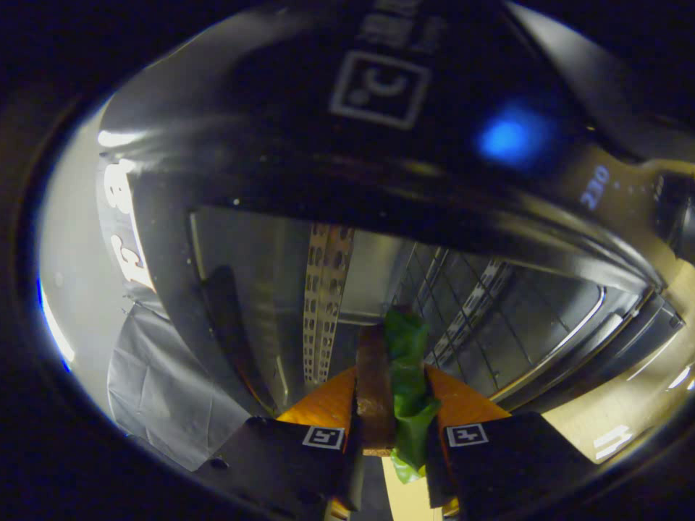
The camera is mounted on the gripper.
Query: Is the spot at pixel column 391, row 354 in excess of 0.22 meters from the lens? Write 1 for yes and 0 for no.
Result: 0
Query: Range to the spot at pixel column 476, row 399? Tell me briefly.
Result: About 0.076 meters.
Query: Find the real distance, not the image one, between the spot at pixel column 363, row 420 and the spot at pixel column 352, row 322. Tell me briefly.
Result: About 0.204 meters.
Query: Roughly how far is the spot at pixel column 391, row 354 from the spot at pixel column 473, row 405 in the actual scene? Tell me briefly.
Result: 0.050 meters
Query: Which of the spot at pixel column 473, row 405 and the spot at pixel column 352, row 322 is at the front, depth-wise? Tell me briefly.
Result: The spot at pixel column 473, row 405 is nearer.
